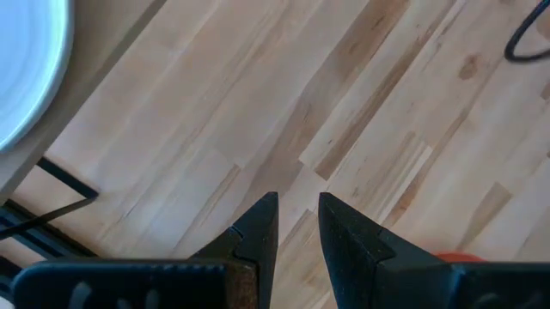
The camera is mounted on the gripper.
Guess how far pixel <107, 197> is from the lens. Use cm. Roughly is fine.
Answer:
31
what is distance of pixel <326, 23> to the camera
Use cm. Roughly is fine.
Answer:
33
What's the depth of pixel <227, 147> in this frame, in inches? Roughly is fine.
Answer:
13
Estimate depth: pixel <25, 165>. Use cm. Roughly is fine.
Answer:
17
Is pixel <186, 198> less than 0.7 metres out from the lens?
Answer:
yes
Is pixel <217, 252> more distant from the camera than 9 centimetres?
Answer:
no
